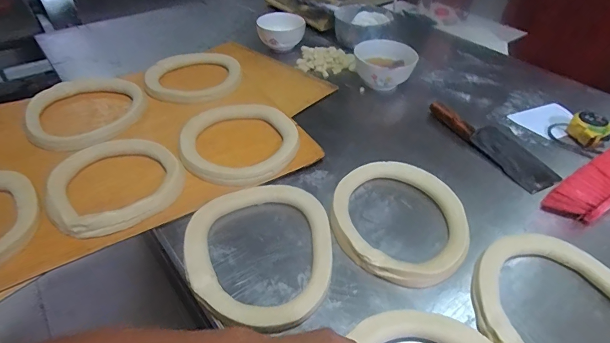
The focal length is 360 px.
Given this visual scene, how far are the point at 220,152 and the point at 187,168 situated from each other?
0.069 metres

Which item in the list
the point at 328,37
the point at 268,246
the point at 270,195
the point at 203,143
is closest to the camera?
the point at 268,246

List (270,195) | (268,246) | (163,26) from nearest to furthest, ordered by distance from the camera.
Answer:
(268,246) < (270,195) < (163,26)

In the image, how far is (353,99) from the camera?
88.5 centimetres

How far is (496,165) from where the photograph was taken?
27.77 inches

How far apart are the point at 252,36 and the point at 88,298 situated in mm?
949

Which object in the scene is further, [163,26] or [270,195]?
[163,26]

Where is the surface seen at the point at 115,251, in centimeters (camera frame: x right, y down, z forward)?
(-28.2, 12.0, 54.0)

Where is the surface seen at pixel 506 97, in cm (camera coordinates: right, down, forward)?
(49.9, -18.3, 89.6)

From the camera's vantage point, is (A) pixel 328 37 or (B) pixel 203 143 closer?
(B) pixel 203 143

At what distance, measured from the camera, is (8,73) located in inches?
67.11

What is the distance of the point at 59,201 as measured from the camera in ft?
1.901

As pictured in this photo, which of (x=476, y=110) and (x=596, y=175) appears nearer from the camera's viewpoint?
(x=596, y=175)

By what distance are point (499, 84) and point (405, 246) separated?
0.625 meters

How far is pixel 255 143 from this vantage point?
70.5cm

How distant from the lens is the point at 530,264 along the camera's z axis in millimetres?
536

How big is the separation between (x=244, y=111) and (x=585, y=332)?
25.82 inches

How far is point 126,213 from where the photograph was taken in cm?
55.8

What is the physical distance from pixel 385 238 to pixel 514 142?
0.398 metres

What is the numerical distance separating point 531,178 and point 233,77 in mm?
686

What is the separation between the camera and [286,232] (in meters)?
0.567

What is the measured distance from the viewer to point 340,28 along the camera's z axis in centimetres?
107.1

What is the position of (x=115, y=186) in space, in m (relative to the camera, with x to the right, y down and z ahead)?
(-0.329, 0.026, 0.630)
